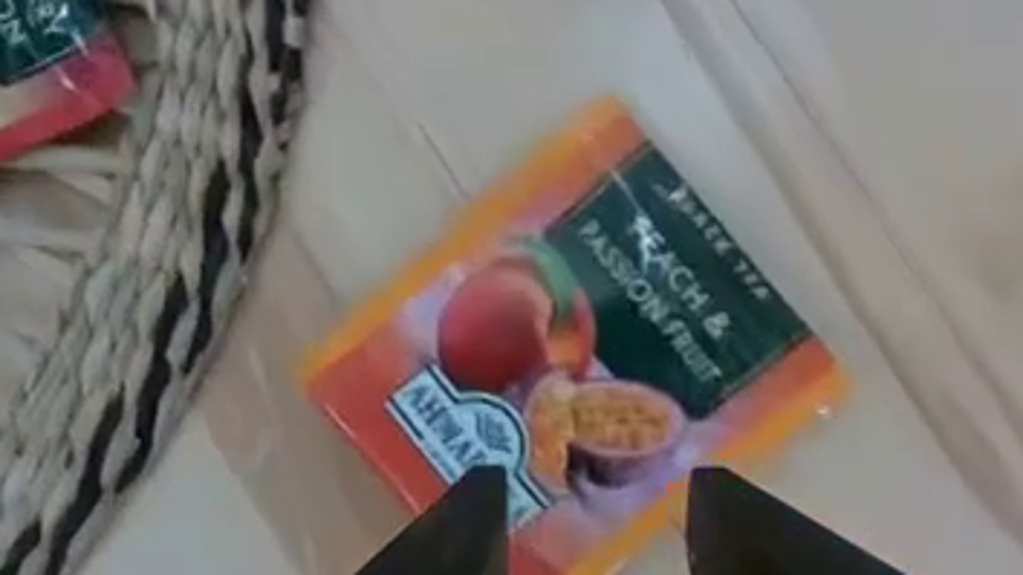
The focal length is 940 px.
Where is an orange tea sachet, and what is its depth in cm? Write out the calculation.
Position in the image: (585, 351)
Edge pixels: (412, 503), (733, 238)
Apparent size = √((733 - 412)² + (503 - 238)²) = 416 px
True size ≈ 7.4 cm
Depth = focal length × true size / apparent size = 940 × 7.4 / 416 = 16.7 cm
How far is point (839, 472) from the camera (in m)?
0.17
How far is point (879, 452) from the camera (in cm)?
16.5
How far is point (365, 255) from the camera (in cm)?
17.4
